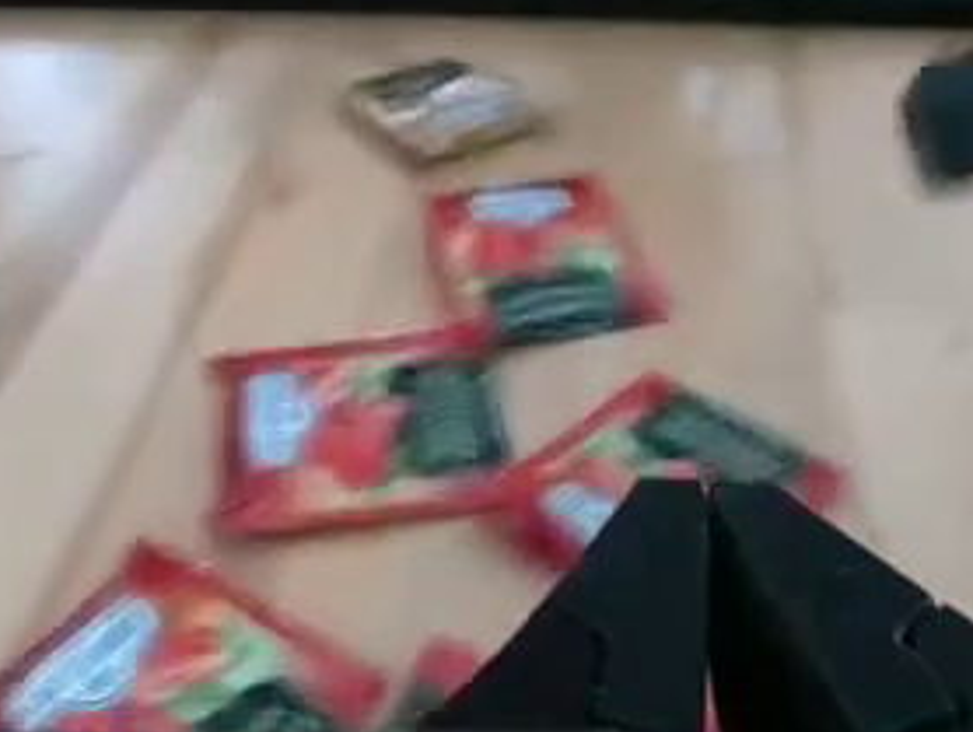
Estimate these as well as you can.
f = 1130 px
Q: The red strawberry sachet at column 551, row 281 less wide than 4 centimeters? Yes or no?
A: no
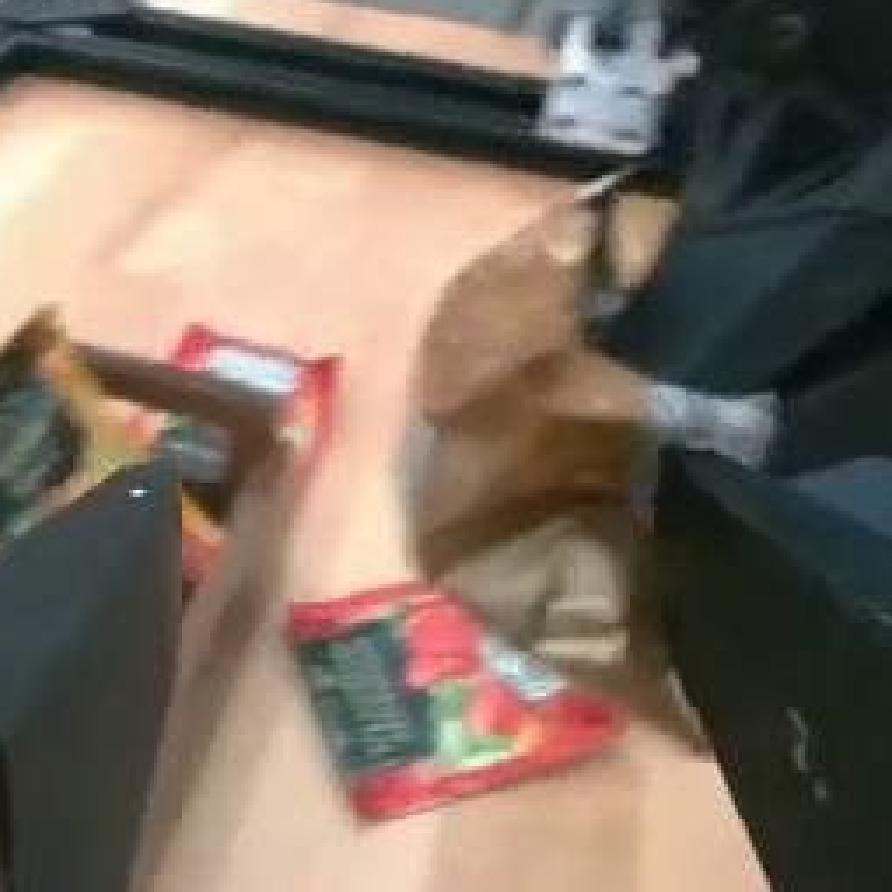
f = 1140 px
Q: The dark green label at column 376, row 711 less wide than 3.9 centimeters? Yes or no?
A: yes
